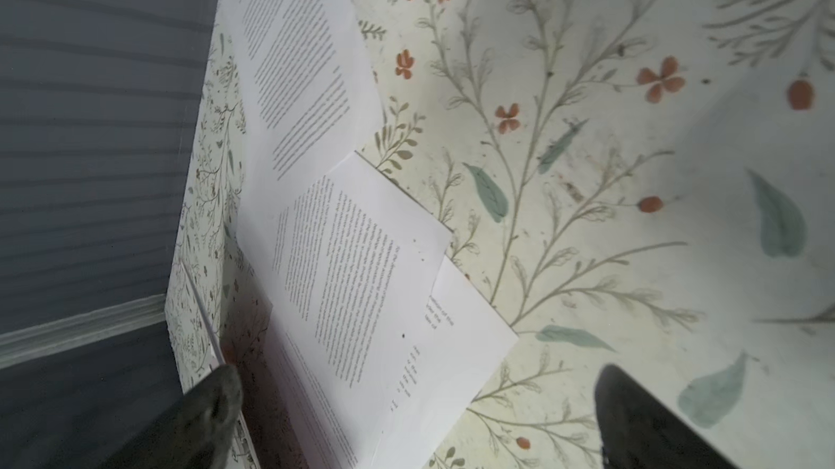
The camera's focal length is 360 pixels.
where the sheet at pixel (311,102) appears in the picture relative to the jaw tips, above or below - Above.
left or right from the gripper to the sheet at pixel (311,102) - Left.
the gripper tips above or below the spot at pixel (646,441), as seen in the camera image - Above.
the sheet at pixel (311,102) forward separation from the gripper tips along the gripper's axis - 23.6 cm.
